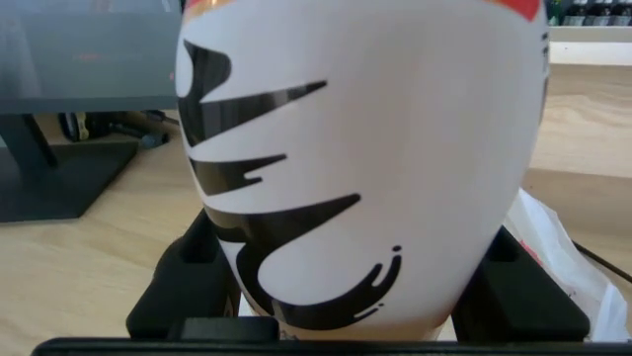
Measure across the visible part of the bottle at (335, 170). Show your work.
True span: about 6.8 cm
Endpoints: (192, 170), (525, 170)
Apparent span = 525 - 192 = 333 px
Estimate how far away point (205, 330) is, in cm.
6.2
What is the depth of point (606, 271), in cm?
31.2
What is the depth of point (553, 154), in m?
0.454
